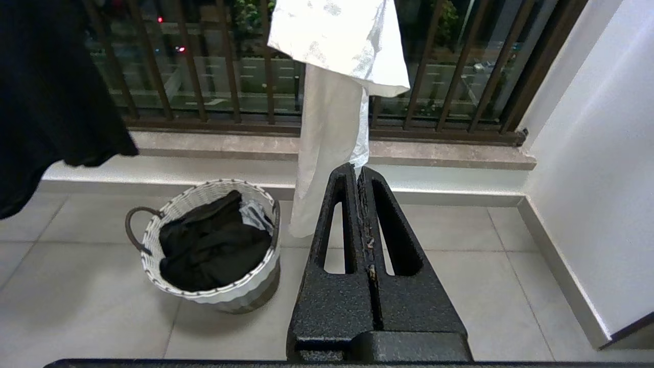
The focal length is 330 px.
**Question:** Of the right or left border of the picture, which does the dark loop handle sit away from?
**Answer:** Right.

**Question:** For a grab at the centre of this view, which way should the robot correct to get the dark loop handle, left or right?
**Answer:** Left.

